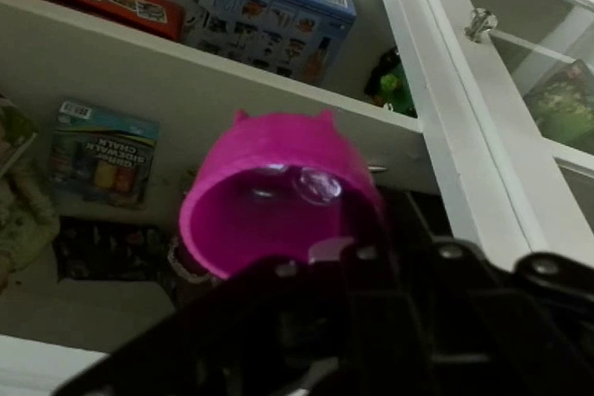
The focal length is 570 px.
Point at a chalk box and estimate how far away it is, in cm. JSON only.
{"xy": [103, 152], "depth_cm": 53.1}
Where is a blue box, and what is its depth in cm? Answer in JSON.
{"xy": [271, 16], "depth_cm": 72.6}
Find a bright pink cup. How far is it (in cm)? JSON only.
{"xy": [271, 212], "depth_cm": 19.4}
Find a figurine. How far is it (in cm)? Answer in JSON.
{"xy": [9, 228], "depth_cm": 55.6}
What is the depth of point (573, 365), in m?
0.085
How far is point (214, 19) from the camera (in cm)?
73.0
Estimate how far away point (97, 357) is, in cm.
25.4
